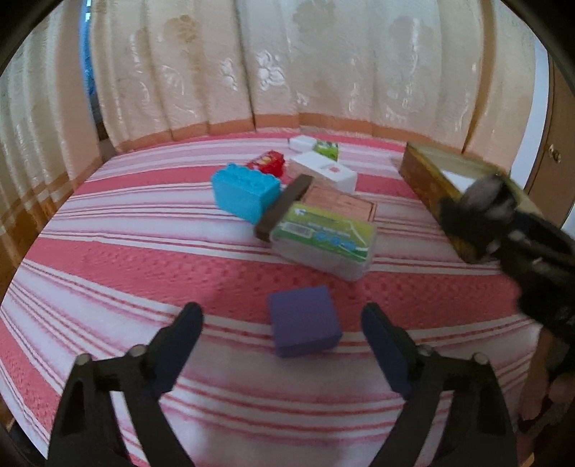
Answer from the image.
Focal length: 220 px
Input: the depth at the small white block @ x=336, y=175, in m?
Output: 0.224 m.
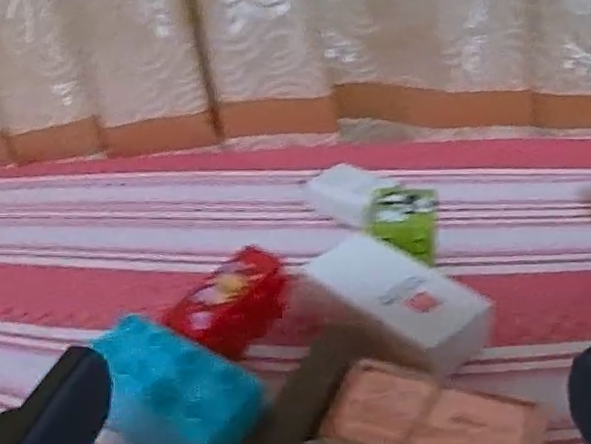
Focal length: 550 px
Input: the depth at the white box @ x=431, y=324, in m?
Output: 0.207 m.
